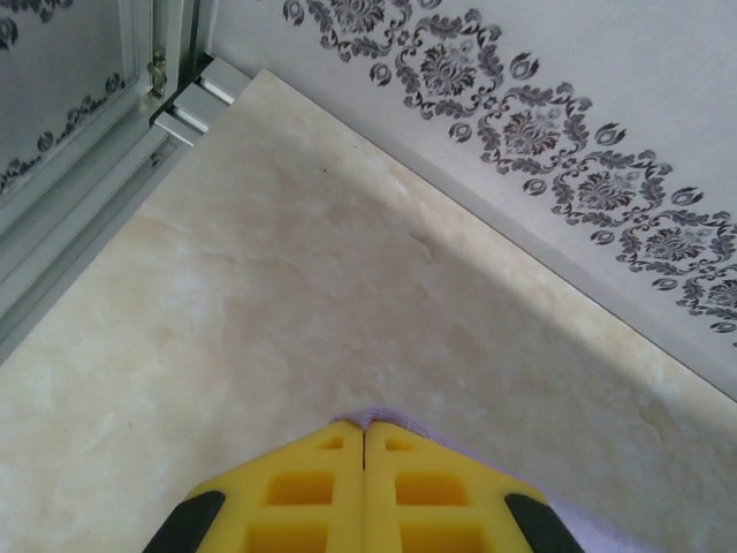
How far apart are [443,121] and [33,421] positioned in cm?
25.6

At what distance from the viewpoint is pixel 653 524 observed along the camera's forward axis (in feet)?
0.957

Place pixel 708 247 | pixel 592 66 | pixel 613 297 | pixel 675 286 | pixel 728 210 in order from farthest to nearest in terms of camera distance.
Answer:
1. pixel 613 297
2. pixel 675 286
3. pixel 708 247
4. pixel 728 210
5. pixel 592 66

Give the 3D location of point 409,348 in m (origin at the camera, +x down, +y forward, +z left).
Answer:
(0.039, 0.263, -0.028)

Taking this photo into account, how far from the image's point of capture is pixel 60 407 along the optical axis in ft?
0.619

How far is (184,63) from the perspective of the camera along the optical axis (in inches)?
11.29

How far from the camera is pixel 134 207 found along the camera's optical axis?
0.782ft

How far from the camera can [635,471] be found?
0.984 feet

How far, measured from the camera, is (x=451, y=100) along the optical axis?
0.261 meters

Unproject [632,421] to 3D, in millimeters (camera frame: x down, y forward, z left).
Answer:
(98, 314, -190)

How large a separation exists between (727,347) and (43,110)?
1.545 ft

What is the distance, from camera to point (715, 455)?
1.101ft

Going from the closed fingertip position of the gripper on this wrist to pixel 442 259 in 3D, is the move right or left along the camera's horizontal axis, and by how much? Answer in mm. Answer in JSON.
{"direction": "right", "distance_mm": 52}

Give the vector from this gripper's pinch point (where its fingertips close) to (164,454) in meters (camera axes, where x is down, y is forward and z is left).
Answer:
(0.042, 0.104, 0.087)

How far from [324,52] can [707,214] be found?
0.241m

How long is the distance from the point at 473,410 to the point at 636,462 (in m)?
0.134

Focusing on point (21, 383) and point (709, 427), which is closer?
point (21, 383)

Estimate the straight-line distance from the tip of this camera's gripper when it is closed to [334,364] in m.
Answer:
0.150

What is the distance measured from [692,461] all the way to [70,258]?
1.383ft

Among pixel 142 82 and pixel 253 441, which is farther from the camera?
pixel 142 82

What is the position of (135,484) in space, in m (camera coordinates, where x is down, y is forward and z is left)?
(0.087, 0.190, 0.096)

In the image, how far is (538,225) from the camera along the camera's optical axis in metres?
0.311

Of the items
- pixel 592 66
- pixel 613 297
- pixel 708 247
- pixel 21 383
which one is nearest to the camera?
pixel 21 383

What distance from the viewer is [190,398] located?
0.210 meters

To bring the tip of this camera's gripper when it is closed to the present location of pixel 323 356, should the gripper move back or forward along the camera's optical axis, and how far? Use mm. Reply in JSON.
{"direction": "forward", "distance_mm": 148}

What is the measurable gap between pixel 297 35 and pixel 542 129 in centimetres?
15.2

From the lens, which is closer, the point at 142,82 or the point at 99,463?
the point at 99,463
